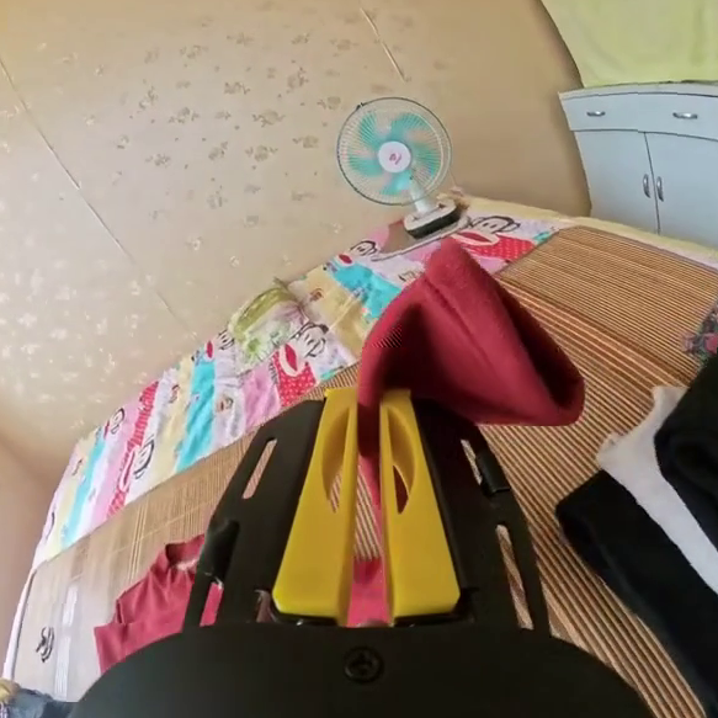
Seen from the camera, point (253, 171) lies at a depth of 1.2 meters.
The Euclidean distance from point (253, 171) to point (609, 636) measures 1.6 meters.
Point (609, 636) and point (158, 382) differ in depth, and the closer of them is point (609, 636).
Depth-wise, of point (466, 143) and point (150, 496), the nearer is point (150, 496).
Point (91, 297) sits 1.3 meters from the camera.
The distance between the lens and point (65, 482) is 1.2 meters.
